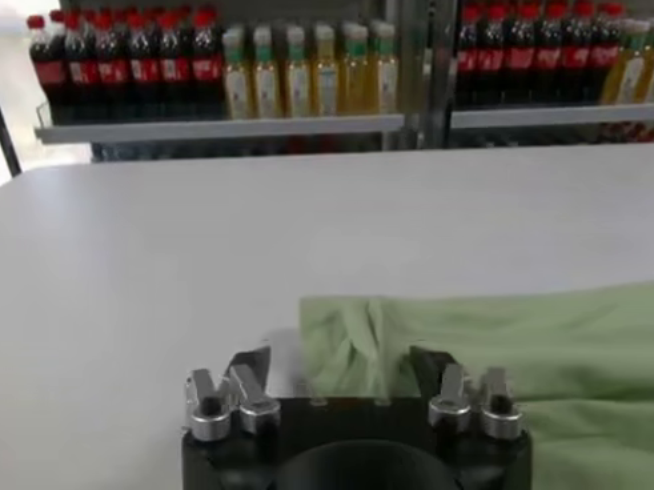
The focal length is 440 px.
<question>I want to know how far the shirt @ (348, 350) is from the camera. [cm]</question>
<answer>25.4</answer>
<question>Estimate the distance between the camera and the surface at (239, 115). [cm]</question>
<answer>107.1</answer>
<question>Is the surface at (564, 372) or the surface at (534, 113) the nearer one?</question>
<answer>surface at (564, 372)</answer>
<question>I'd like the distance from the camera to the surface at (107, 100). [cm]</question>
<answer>103.3</answer>
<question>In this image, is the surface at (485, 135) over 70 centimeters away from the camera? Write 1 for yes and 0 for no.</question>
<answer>1</answer>
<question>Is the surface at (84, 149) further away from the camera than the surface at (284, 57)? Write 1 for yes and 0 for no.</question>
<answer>1</answer>
